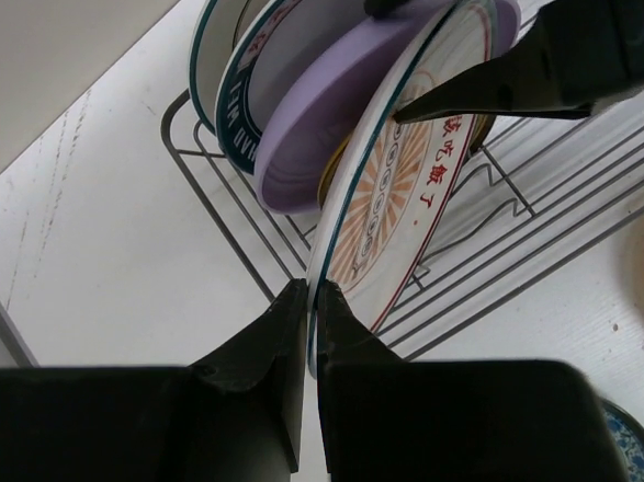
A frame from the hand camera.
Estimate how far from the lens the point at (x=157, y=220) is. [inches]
Maybe 17.8 inches.
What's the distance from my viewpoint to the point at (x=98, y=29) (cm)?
Close to 40.7 centimeters.
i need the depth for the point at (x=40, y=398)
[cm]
Close to 3.3 centimeters.
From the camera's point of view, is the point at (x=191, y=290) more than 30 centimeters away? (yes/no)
yes
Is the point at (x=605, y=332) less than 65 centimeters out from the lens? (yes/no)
yes
